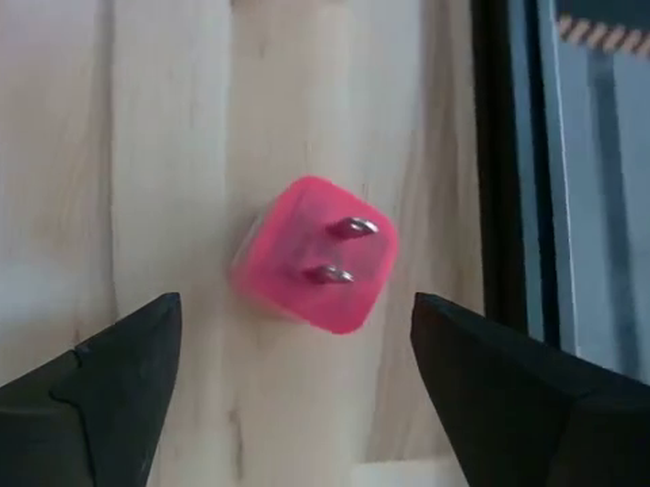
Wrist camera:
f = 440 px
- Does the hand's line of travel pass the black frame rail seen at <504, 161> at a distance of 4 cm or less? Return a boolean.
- false
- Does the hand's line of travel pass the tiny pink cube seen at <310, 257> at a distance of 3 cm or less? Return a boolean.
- true
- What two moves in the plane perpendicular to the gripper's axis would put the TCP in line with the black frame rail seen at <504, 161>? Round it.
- Move 8 cm to the right and 3 cm up.
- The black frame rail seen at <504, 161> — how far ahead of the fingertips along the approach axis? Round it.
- Something like 6 cm.
